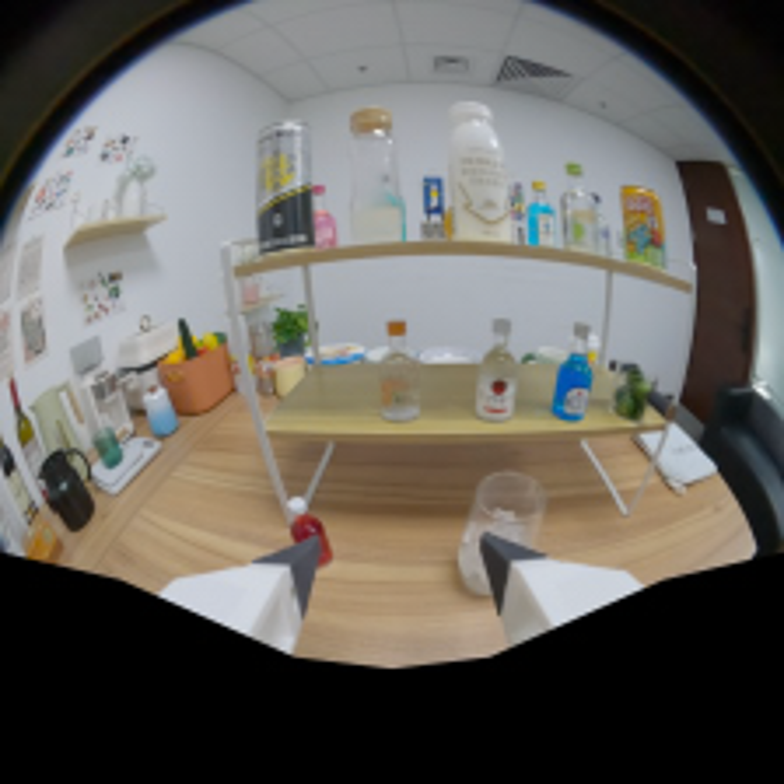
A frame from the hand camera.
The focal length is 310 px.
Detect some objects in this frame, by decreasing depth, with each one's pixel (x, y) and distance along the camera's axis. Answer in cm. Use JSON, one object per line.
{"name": "green potted plant", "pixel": [292, 327], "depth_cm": 141.5}
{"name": "orange basket", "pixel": [194, 386], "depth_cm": 64.9}
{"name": "two-tier wooden shelf", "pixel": [330, 407], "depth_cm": 34.4}
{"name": "small red bottle", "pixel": [306, 526], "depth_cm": 29.2}
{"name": "clear glass liquor bottle", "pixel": [397, 372], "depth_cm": 28.1}
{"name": "clear glass cup", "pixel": [509, 505], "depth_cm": 27.2}
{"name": "clear glass liquor bottle", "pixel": [498, 372], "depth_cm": 26.9}
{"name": "blue liquor bottle", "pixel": [572, 390], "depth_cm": 26.6}
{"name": "clear jar with lid", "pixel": [376, 208], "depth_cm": 22.1}
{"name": "black drink can", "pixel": [285, 194], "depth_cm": 21.2}
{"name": "white bottle", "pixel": [477, 180], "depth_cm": 19.5}
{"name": "clear glass liquor bottle", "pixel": [575, 204], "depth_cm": 19.5}

